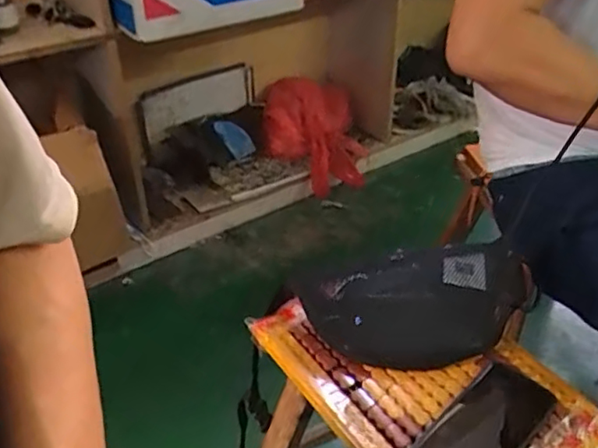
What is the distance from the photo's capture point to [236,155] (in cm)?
171.2

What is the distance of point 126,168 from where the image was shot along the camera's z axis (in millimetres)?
1418

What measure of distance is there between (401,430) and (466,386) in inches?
3.71

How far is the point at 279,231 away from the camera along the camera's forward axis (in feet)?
5.230

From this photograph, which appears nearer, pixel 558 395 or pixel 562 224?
pixel 558 395

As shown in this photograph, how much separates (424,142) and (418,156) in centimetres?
5.2

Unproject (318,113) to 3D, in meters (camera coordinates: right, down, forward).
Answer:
(0.056, -0.320, 1.723)

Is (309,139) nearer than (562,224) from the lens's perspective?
No

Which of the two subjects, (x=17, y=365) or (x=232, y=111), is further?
(x=232, y=111)

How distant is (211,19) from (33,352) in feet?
2.989

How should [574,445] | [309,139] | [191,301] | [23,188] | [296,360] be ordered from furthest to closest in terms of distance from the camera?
1. [309,139]
2. [191,301]
3. [296,360]
4. [574,445]
5. [23,188]

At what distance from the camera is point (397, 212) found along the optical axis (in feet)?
5.528

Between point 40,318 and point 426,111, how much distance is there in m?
1.705

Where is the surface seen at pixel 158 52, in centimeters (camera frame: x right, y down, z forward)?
(-28.5, -34.9, 120.8)

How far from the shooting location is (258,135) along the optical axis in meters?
1.734

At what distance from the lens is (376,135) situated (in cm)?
189.0

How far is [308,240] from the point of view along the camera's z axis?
1.604 meters

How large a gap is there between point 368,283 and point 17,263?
487 mm

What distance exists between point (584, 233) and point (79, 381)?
64.3 cm

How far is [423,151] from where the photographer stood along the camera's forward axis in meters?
1.838

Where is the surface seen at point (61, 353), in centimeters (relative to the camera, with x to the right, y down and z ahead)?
(-14.3, 7.8, 36.1)

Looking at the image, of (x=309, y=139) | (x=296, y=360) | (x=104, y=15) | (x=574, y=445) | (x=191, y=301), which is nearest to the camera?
(x=574, y=445)

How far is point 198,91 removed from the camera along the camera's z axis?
5.624 feet
